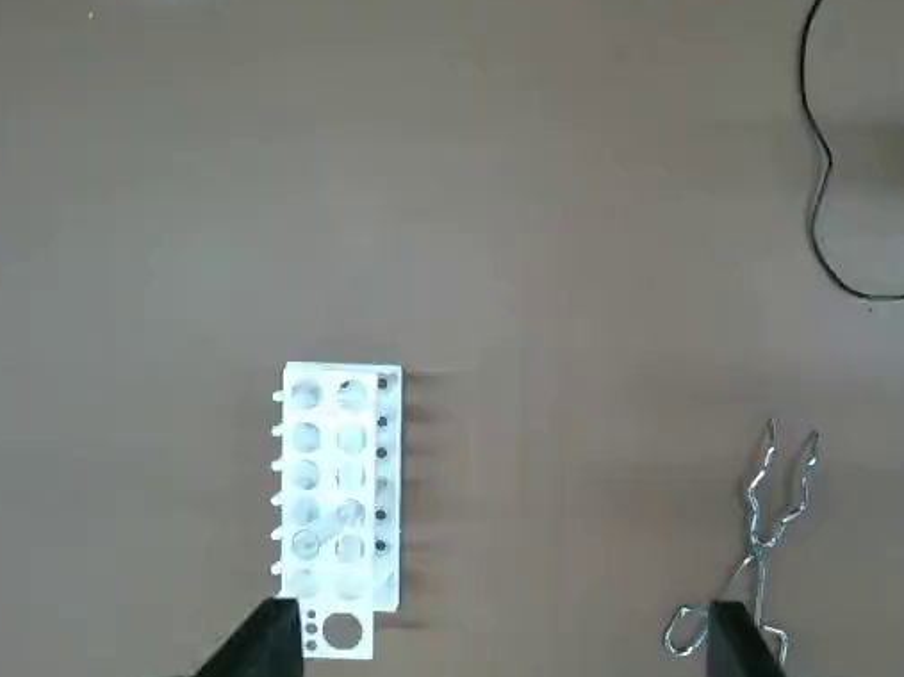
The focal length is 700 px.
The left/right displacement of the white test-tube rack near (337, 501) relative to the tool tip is 154 mm left.
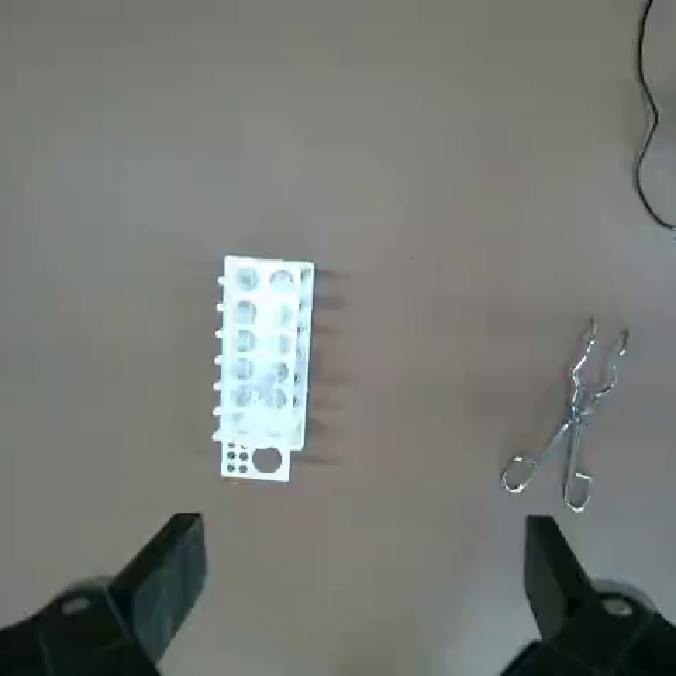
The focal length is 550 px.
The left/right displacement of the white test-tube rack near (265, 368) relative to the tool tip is 129 mm left.
